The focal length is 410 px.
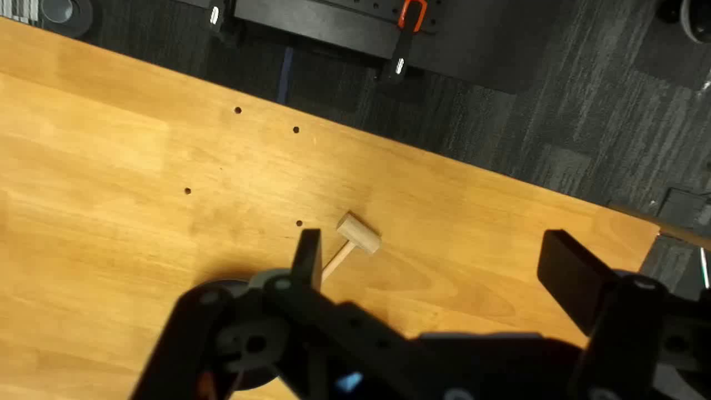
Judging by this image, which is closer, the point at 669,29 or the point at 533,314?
the point at 533,314

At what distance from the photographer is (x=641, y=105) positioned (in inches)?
59.91

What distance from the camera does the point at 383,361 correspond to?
0.079 metres

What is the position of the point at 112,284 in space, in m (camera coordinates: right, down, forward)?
(-0.355, 0.119, 0.592)

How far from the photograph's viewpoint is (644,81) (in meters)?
1.499

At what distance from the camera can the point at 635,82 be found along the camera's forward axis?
1.499m

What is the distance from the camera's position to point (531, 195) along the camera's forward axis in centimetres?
58.7

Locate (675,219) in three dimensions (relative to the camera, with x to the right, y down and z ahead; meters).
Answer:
(1.275, 0.070, 1.639)

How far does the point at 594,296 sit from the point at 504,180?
47.7 centimetres

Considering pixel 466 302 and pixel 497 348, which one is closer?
pixel 497 348

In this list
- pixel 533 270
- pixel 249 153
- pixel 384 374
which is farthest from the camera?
pixel 533 270

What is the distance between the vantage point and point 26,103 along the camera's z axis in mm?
527

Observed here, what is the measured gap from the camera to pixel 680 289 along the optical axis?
1.714m

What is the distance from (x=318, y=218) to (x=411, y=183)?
142 mm

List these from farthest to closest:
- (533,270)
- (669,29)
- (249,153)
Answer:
(669,29) → (533,270) → (249,153)

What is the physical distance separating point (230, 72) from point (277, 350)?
146.7 centimetres

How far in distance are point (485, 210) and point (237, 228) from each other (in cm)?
35.6

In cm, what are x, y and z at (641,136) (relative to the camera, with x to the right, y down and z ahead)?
(108.0, -24.9, 155.1)

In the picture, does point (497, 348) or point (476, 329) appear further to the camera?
point (476, 329)

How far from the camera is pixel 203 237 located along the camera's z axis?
0.580m

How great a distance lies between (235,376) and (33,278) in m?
0.640

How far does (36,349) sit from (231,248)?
33.8 centimetres

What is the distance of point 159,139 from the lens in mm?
545
